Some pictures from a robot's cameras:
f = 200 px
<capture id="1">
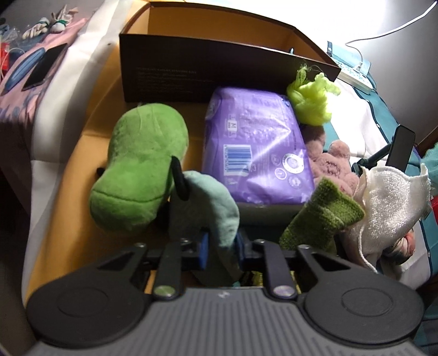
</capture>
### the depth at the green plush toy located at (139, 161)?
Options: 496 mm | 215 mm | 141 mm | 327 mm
141 mm

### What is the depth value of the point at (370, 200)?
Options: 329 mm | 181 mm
181 mm

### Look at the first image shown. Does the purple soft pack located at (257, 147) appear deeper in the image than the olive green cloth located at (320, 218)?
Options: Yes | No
Yes

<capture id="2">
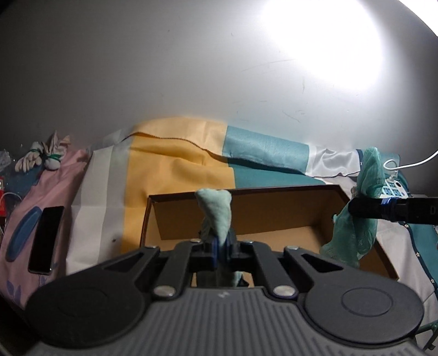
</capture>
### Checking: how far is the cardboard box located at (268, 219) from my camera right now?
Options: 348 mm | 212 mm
348 mm

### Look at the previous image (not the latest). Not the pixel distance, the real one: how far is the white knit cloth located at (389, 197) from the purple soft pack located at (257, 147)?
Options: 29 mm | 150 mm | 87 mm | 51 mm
150 mm

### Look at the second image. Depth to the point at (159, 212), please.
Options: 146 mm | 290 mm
290 mm

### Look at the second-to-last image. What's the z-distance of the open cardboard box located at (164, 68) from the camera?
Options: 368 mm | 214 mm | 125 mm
214 mm

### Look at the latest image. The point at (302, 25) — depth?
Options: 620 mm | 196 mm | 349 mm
349 mm

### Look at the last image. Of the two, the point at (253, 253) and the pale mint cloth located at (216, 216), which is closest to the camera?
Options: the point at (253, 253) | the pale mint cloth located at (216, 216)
the point at (253, 253)

